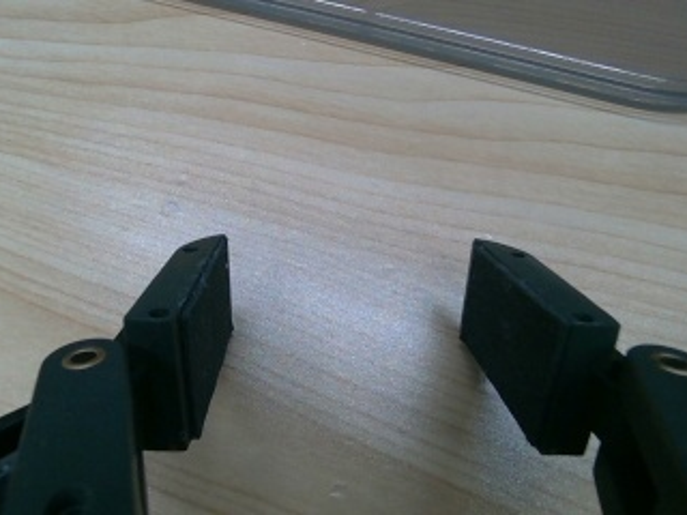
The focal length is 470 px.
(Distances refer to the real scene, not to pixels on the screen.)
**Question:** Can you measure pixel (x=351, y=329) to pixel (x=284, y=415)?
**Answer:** 1.0 inches

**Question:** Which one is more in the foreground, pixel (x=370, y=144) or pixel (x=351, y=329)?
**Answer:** Pixel (x=351, y=329)

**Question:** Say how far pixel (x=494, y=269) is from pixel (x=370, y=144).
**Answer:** 2.8 inches

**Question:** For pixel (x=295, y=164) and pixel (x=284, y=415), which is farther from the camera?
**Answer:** Pixel (x=295, y=164)

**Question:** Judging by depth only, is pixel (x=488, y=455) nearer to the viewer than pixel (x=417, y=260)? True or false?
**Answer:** True

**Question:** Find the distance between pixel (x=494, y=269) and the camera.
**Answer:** 3.5 inches

